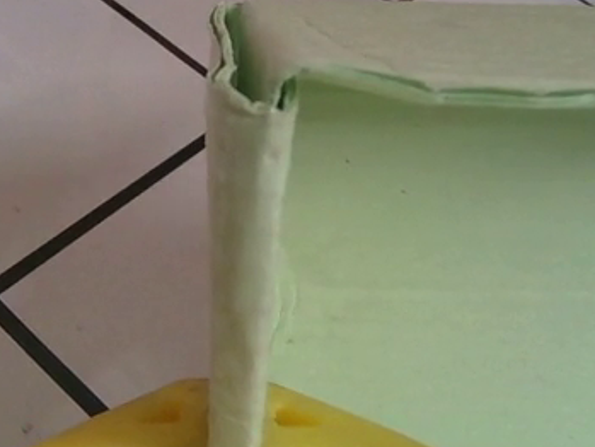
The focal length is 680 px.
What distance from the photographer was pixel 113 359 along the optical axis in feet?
0.472

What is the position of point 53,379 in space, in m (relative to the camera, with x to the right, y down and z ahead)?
(-0.050, 0.032, 0.137)

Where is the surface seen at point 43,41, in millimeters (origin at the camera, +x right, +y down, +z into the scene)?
(-77, -55, 195)

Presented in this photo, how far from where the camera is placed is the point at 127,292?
0.507 feet

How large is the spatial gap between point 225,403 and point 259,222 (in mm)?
18

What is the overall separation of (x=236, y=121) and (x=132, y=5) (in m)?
0.189

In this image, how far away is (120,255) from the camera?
0.160 meters

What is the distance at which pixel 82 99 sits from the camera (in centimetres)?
18.6

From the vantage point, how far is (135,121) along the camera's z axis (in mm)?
187

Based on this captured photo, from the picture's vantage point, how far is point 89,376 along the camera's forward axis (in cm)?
14.0

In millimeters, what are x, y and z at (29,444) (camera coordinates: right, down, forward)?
(-52, 43, 128)

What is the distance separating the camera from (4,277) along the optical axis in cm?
14.6

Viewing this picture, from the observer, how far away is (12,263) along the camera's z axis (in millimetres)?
148

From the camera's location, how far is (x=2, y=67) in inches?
7.21
